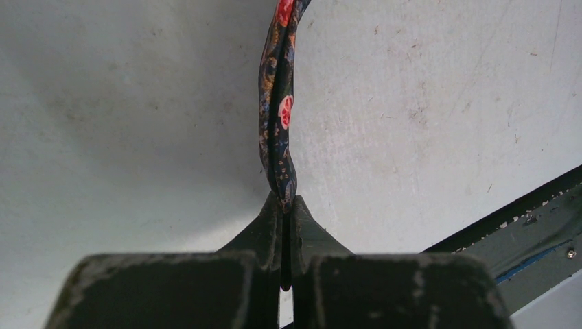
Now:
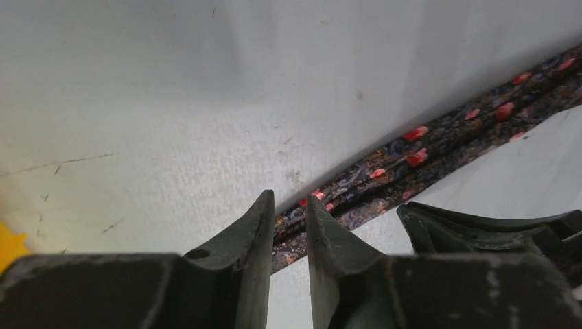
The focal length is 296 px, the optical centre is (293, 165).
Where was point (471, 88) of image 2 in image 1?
out of view
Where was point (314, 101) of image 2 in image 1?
out of view
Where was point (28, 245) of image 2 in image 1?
out of view
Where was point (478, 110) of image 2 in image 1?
out of view
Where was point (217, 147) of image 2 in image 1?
out of view
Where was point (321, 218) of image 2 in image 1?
on the gripper
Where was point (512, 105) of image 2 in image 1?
out of view
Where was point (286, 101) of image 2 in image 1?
out of view
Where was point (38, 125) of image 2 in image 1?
out of view
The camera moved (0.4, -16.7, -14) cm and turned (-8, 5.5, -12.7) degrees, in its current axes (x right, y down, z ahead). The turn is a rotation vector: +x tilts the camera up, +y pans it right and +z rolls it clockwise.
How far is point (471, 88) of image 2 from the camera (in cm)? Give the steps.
In image 1: out of view, so can't triangulate
Estimated depth ≈ 22.3 cm
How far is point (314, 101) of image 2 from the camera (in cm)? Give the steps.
In image 1: out of view, so can't triangulate
Estimated depth ≈ 18.4 cm
